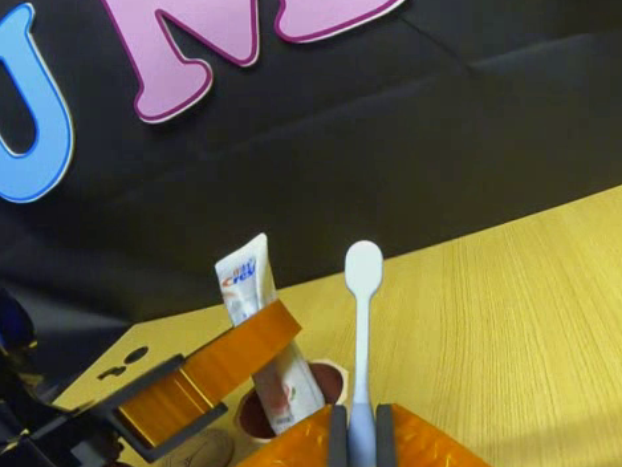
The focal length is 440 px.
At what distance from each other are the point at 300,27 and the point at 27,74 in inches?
17.17

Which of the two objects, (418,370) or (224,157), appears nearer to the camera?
(418,370)

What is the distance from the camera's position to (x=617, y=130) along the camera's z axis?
1.266 feet

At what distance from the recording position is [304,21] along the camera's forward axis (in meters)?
0.414

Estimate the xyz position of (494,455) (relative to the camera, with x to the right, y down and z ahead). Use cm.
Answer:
(10.7, 15.6, 21.0)

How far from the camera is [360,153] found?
1.610ft

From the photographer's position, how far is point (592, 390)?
0.210 meters

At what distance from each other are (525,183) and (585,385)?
312 millimetres

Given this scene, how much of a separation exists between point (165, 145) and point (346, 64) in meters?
0.268

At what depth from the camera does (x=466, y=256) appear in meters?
0.469

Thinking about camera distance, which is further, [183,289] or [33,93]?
[183,289]

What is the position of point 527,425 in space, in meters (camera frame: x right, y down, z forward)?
(0.131, 0.138, 0.217)

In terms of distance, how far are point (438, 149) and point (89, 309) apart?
0.742 metres

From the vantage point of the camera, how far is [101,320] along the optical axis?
80.2 centimetres

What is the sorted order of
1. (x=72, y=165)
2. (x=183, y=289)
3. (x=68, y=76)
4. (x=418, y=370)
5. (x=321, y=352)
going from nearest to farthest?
(x=418, y=370) → (x=321, y=352) → (x=68, y=76) → (x=72, y=165) → (x=183, y=289)

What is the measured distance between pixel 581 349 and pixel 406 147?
31.7cm

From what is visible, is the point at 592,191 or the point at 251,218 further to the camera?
the point at 251,218

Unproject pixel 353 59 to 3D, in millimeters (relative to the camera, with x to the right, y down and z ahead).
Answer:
(43, -215, 427)

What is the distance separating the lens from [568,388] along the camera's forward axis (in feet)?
0.737

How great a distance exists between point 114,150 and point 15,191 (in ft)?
0.891

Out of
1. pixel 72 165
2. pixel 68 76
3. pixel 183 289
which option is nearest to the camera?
pixel 68 76

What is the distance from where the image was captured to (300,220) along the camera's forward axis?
1.862ft

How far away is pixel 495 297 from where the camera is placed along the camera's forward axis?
36.8 cm
